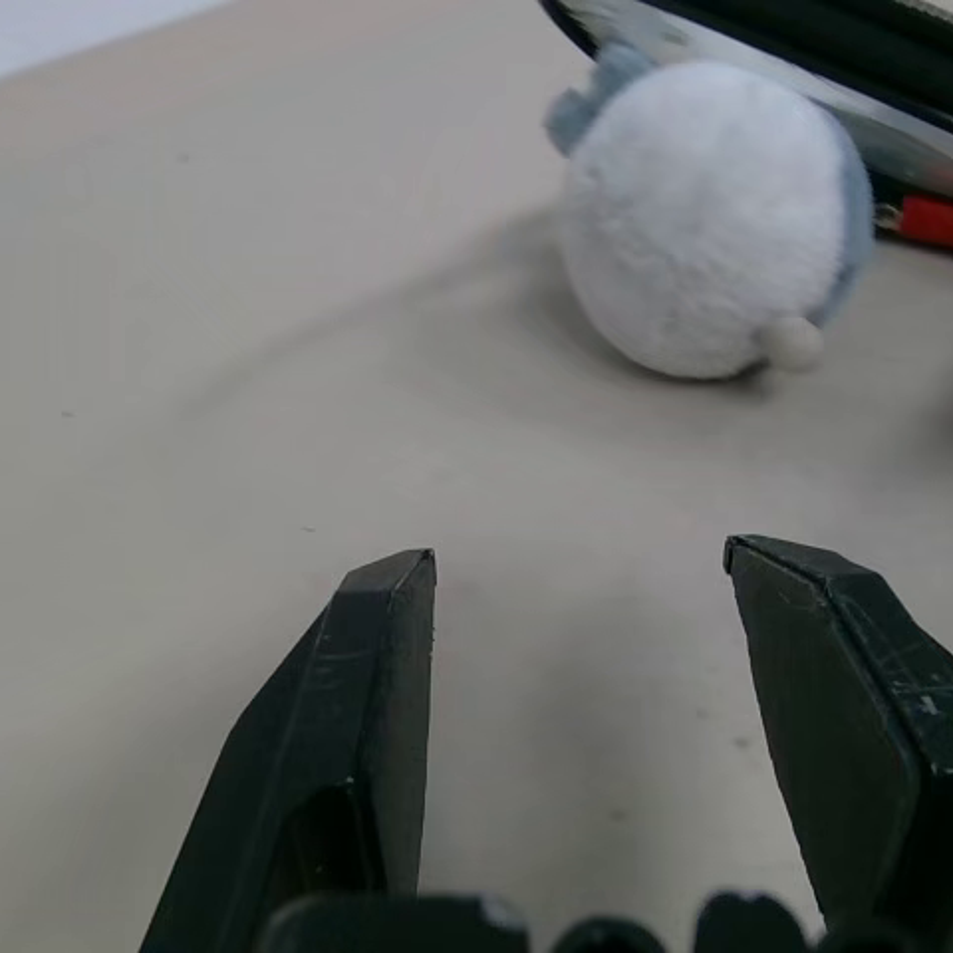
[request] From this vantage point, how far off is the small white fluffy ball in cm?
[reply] 16.9 centimeters, roughly.
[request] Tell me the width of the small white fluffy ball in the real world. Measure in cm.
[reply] 7.1 centimeters wide.
